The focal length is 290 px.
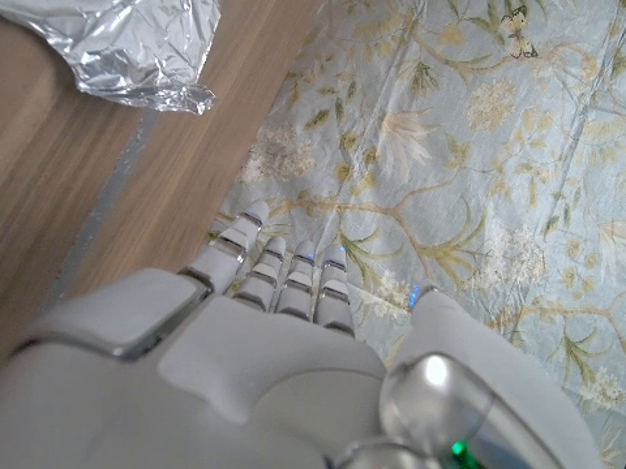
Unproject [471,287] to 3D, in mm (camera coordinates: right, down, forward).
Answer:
(266, 82, 480)

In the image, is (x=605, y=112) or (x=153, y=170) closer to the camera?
(x=153, y=170)

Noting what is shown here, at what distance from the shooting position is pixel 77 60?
150 mm

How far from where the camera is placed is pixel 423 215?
0.481 meters

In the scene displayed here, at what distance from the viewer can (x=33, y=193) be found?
0.543 ft

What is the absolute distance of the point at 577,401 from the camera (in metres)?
0.500

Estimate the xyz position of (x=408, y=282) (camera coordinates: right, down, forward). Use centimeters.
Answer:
(16.2, 7.5, 48.3)

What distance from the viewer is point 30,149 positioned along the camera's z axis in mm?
155

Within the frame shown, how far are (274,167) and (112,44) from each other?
33.7 centimetres

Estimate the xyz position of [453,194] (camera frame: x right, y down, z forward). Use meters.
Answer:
(0.232, -0.060, 0.479)

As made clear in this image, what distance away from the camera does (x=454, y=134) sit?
0.482m

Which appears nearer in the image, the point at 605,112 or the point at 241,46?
the point at 241,46

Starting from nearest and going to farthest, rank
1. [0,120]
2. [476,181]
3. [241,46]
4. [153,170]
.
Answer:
[0,120]
[153,170]
[241,46]
[476,181]

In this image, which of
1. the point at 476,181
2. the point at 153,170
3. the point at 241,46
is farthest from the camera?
the point at 476,181

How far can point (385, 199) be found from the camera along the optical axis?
1.591ft

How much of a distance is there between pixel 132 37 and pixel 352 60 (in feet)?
1.373

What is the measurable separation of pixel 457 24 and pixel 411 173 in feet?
0.832

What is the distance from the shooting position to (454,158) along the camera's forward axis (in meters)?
0.480

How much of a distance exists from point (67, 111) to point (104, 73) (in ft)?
0.099

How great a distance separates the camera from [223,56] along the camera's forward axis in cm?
30.4

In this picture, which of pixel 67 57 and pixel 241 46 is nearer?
pixel 67 57

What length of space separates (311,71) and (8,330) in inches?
19.73

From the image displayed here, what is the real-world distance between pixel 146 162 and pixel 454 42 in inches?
20.32
